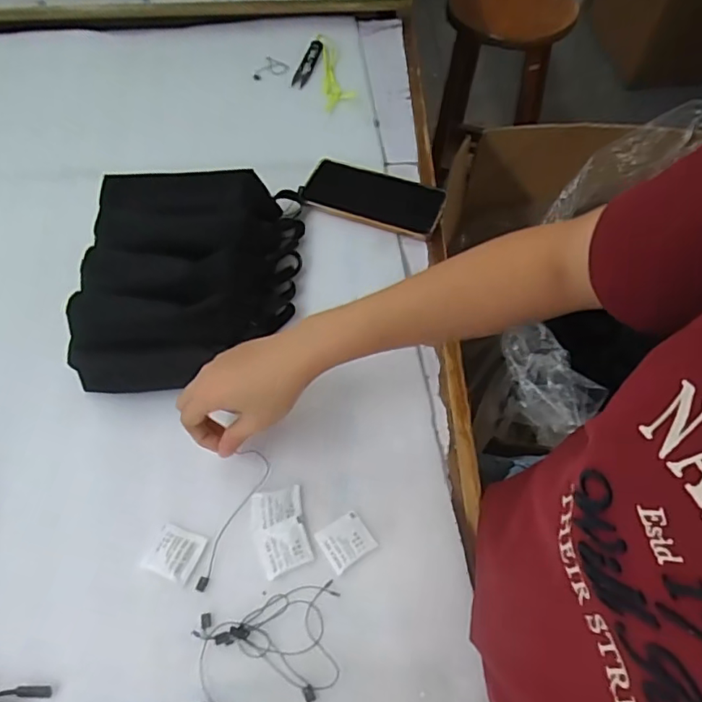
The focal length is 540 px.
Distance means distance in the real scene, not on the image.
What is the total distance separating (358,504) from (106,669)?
22.5cm

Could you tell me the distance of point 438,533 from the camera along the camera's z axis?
444mm

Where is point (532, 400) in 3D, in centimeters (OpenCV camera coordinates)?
(20.9, 5.7, 61.8)

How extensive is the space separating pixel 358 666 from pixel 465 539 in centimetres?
12.7

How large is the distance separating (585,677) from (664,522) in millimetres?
105

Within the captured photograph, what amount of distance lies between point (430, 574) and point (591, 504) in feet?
0.743

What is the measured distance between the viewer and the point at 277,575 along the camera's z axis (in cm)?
43.4

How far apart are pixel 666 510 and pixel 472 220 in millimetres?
966

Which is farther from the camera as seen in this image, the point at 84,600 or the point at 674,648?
the point at 84,600

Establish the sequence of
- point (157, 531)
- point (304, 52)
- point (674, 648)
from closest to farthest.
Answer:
1. point (674, 648)
2. point (157, 531)
3. point (304, 52)

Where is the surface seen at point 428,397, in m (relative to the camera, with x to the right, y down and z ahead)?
(0.074, 0.044, 0.515)

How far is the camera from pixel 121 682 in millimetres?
403

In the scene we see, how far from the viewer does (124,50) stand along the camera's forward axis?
0.762 metres

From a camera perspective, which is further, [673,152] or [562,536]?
[673,152]

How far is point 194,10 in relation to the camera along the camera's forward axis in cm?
81.2

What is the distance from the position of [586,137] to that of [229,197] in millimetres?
733

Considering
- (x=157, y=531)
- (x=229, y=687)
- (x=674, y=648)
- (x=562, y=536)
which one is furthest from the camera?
(x=157, y=531)

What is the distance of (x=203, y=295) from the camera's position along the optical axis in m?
0.509

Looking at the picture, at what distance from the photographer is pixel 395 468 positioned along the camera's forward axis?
1.580 feet

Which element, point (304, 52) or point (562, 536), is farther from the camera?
point (304, 52)

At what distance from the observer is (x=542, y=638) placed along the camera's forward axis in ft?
0.951

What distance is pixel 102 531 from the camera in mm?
459

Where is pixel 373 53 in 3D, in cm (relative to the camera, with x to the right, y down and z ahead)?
(3.4, -45.3, 82.8)
